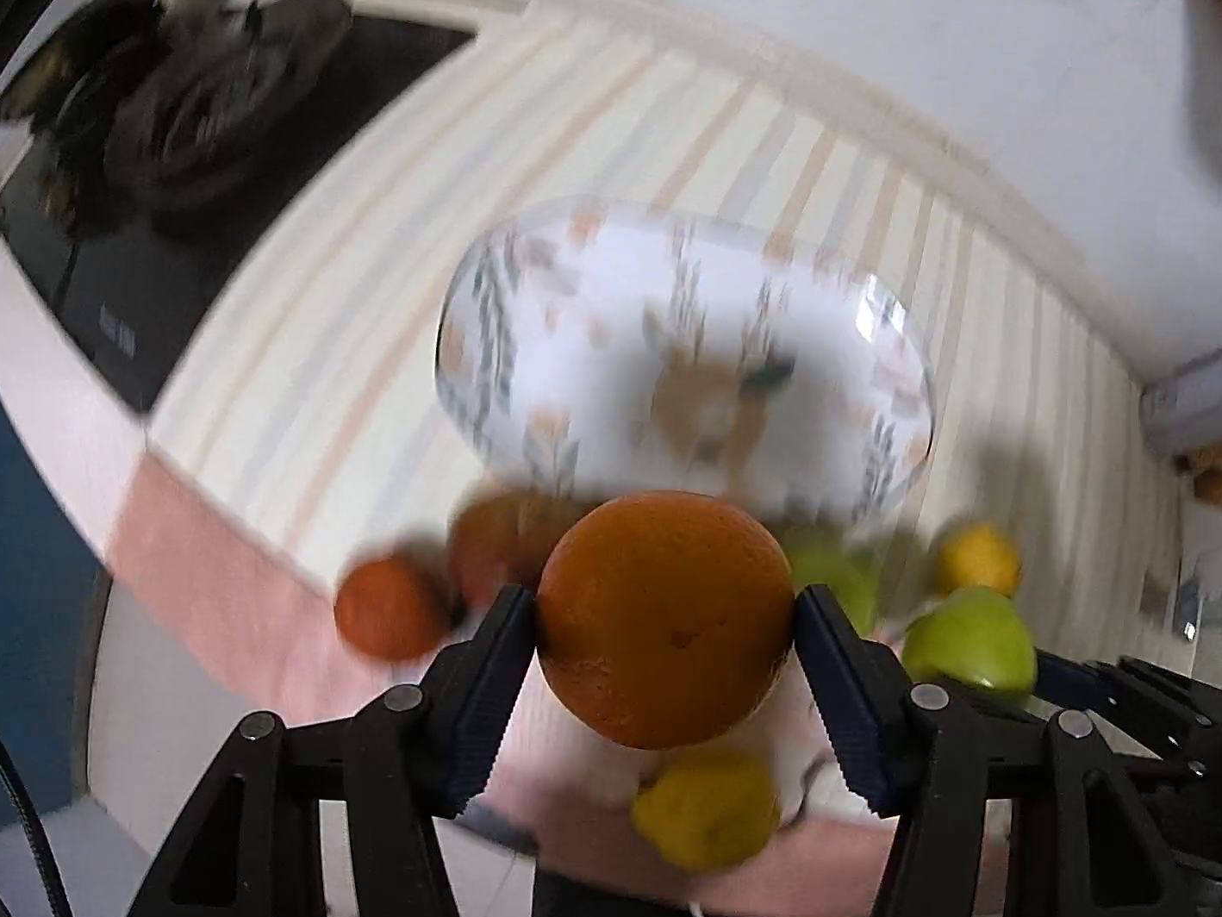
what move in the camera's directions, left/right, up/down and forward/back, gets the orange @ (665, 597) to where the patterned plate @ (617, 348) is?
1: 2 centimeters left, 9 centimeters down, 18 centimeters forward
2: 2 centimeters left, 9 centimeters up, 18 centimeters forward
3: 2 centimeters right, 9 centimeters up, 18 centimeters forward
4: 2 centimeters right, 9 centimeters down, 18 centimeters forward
2
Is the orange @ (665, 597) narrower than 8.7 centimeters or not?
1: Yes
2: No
1
